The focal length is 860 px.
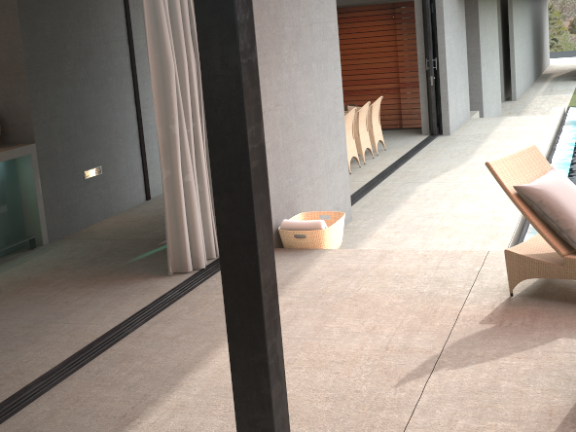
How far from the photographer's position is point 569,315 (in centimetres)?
488

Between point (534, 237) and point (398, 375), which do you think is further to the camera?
point (534, 237)

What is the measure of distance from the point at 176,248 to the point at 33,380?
6.34 ft

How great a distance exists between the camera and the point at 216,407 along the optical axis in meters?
4.09

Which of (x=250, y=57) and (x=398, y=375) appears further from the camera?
(x=398, y=375)

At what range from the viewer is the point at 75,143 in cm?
801

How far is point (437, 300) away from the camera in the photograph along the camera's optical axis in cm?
533

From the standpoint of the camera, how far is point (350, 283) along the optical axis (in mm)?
5807

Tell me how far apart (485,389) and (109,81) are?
568cm

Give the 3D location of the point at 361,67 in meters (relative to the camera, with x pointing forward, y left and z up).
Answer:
(19.30, -1.66, 3.36)

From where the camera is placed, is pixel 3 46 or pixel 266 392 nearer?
pixel 266 392

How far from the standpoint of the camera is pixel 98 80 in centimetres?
836

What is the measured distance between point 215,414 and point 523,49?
25.3 meters

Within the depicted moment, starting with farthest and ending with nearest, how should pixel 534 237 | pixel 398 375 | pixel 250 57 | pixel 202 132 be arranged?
pixel 202 132 → pixel 534 237 → pixel 398 375 → pixel 250 57

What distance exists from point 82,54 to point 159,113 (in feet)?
7.88

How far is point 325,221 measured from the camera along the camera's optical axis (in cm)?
737

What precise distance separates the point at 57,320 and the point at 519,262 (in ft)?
9.47

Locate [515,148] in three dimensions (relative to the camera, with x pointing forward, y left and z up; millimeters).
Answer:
(12571, -3318, 992)

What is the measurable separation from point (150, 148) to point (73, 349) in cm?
463

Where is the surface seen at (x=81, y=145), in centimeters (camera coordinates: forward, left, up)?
(810, 196, 67)

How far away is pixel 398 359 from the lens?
447 centimetres

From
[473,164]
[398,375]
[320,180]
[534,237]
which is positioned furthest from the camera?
[473,164]

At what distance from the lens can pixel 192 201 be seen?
6.29 meters
